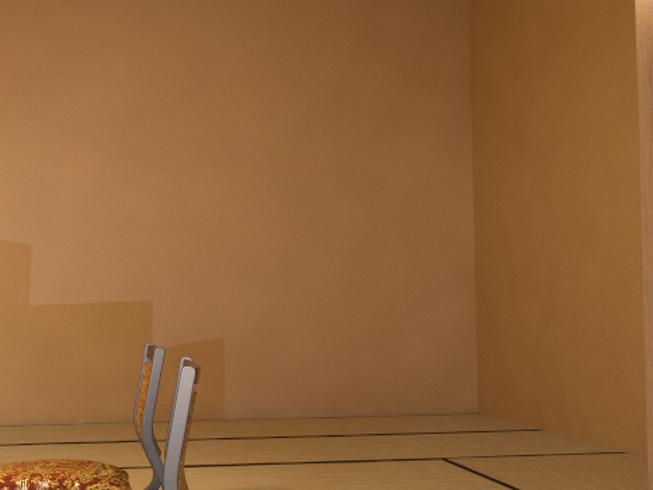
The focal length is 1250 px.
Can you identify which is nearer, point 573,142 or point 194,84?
point 573,142

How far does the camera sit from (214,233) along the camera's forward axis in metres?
7.17

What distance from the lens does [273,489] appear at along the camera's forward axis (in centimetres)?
451

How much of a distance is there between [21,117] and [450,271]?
2.65m

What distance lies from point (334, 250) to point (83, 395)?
1.68 m

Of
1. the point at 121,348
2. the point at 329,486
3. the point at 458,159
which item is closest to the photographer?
the point at 329,486

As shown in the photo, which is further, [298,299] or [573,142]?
[298,299]

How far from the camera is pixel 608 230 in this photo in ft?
18.7

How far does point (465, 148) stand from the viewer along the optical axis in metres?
7.50

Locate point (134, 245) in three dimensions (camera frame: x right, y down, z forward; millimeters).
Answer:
(-1102, 0, 7067)

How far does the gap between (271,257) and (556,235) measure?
174 centimetres

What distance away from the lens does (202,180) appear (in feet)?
23.5

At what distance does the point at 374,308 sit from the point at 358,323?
0.13m

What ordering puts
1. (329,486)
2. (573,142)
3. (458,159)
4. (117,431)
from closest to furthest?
(329,486)
(573,142)
(117,431)
(458,159)

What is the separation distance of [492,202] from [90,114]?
92.0 inches

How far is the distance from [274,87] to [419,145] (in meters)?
0.92

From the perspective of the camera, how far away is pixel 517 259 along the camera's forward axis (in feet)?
22.3

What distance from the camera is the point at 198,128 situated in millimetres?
7177

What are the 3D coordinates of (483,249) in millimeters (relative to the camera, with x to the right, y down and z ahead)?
(899, 26, 7320)

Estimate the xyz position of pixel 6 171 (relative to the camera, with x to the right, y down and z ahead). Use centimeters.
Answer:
(-182, -42, 694)

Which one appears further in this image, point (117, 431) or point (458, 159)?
point (458, 159)

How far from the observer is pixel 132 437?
6246mm

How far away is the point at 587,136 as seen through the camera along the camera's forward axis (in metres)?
5.90
